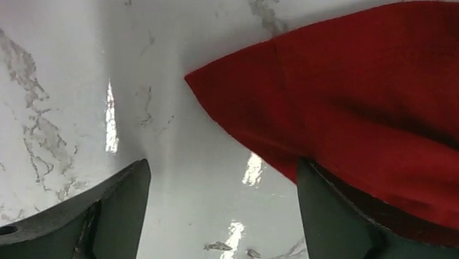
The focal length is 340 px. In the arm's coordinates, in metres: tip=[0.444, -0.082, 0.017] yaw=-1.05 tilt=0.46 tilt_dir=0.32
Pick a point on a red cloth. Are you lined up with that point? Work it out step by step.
Red cloth: at (379, 93)
Spot straight below the gripper: (219, 161)
Offset right in the picture ≈ 0.064 m
Offset up in the picture ≈ 0.034 m
Picture right, in the arm's axes = (cos(yaw), sin(yaw)) = (cos(-1.05), sin(-1.05)) = (0.498, -0.867)
Picture up, in the arm's axes = (-sin(yaw), cos(yaw)) = (0.867, 0.498)
Move = offset right × picture right + offset up × picture up = 0.064 × (0.498, -0.867) + 0.034 × (0.867, 0.498) = (0.061, -0.039) m
Goal = tip + move = (0.444, -0.082) + (0.061, -0.039) = (0.505, -0.121) m
Distance to move = √(0.061² + (-0.039)²) = 0.072 m
Lined up (within 0.02 m)? 0.072 ≥ 0.02, so no
